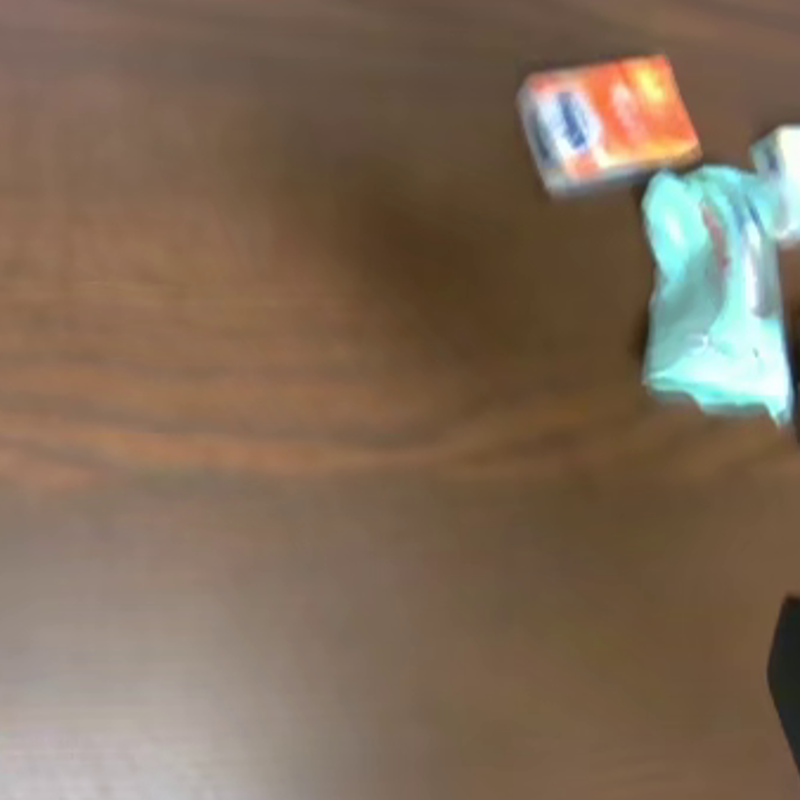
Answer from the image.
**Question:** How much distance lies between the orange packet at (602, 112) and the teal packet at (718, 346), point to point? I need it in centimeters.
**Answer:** 12.5 centimeters.

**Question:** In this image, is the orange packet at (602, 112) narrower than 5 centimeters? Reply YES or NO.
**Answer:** NO.

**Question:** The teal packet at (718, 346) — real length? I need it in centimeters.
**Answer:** 11.9 centimeters.

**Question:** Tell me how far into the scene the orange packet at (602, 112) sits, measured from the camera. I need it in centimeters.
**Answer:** 36.8 centimeters.

